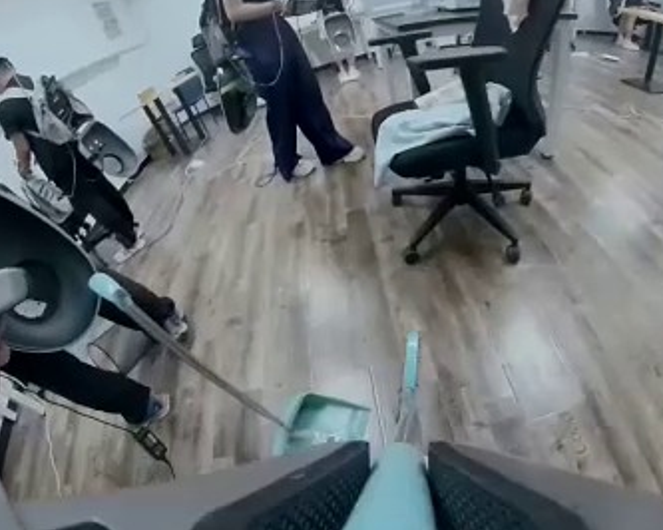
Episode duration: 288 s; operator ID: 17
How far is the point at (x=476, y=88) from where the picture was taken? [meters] Approx. 0.64 m.
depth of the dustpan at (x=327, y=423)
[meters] Approx. 0.86 m.
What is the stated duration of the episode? The stated duration of the episode is 288 s.
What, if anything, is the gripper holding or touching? A teal handle
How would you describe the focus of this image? Somewhat soft and blurry
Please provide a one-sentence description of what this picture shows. A wide-angle view of a room with a wood-look floor shows cleaning tools in the foreground, with several people, tables and a black wheeled chair beyond them.
